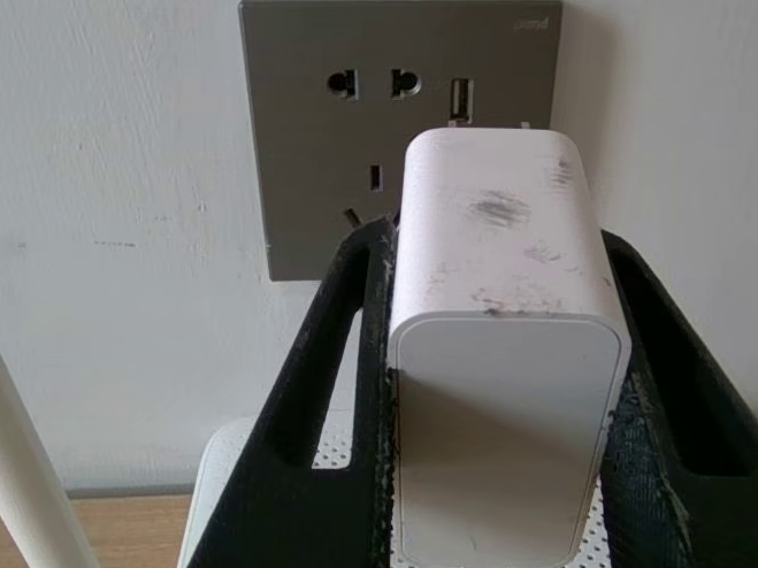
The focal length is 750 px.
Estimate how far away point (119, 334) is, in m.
0.26
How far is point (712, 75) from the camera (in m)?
0.22
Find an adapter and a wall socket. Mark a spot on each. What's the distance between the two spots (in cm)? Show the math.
Adapter: at (503, 337), depth: about 9.0 cm
Wall socket: at (329, 130), depth: about 21.1 cm
Offset across the image: about 6.1 cm
Depth offset = 21.1 - 9.0 = 12.1 cm
Total distance = sqrt(offset across the image^2 + depth offset^2) = sqrt(6.1^2 + 12.1^2) = 13.6 cm
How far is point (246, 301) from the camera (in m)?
0.25
